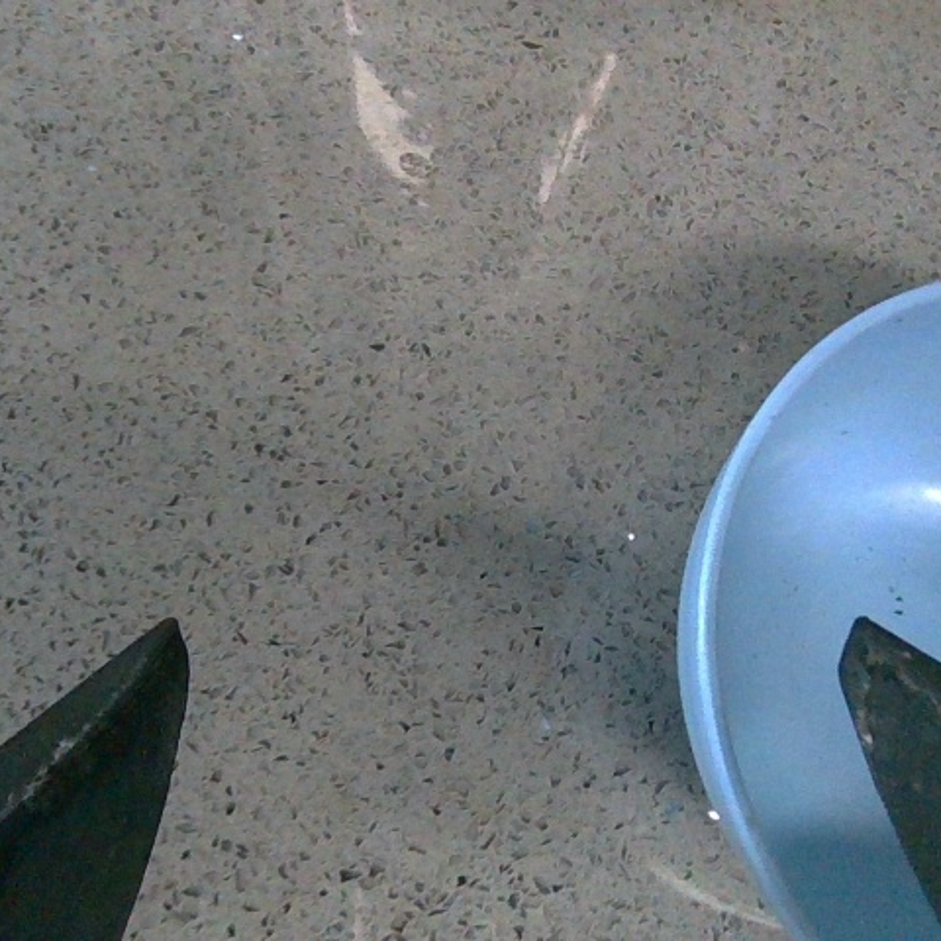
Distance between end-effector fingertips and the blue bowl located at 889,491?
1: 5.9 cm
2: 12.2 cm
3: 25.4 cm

2

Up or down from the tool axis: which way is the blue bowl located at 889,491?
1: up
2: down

2

